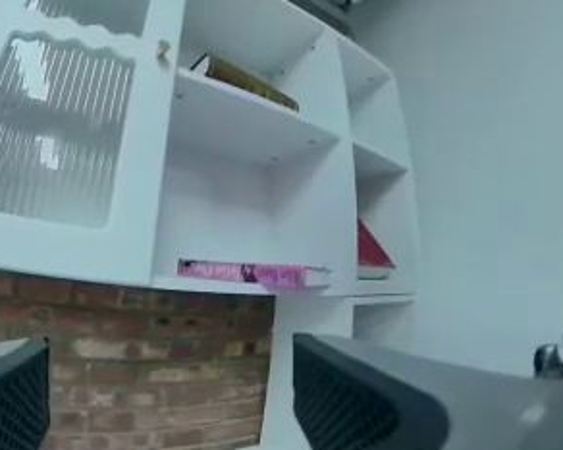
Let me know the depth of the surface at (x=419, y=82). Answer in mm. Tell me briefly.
Roughly 1146 mm.

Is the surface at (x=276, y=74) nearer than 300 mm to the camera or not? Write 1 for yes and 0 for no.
0

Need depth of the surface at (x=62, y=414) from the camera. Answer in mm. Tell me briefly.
452 mm, roughly.

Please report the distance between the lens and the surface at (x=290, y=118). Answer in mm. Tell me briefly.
The surface at (x=290, y=118) sits about 543 mm away.

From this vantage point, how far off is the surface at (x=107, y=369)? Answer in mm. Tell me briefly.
About 529 mm.

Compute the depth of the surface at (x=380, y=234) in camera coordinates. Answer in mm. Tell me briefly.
Roughly 845 mm from the viewpoint.

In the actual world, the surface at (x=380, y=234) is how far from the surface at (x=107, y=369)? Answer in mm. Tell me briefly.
roughly 769 mm

